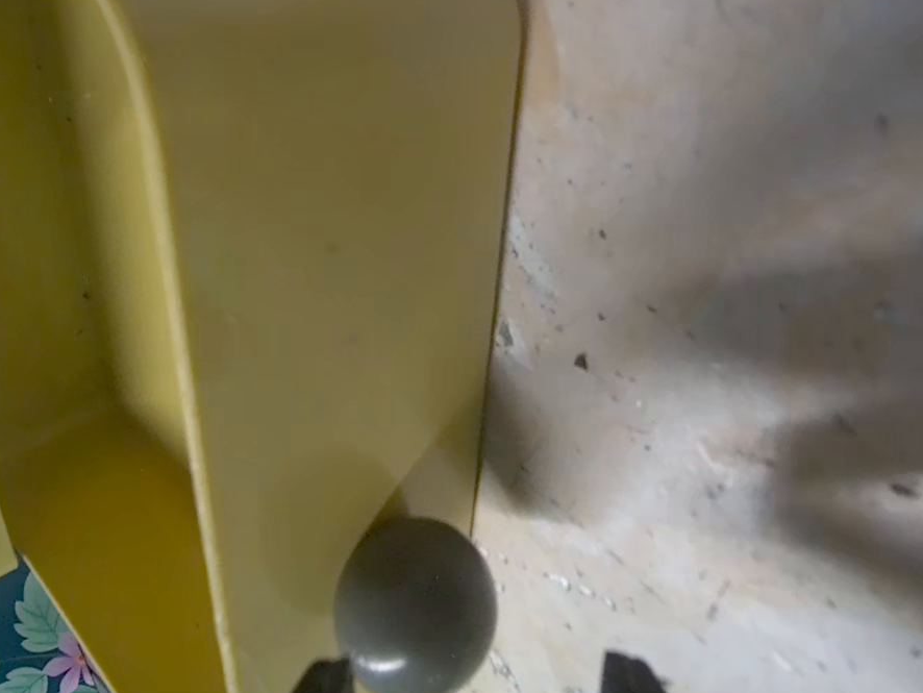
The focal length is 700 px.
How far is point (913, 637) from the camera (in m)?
0.093
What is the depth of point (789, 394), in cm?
9.5
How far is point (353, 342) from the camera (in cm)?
10.1
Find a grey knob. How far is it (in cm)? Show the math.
Location: (414, 599)
Opposite edges: (334, 611), (496, 611)
Apparent size = 496 - 334 = 162 px
Real size ~ 2.7 cm
Depth = focal length * real size / apparent size = 700 * 2.7 / 162 = 11.7 cm
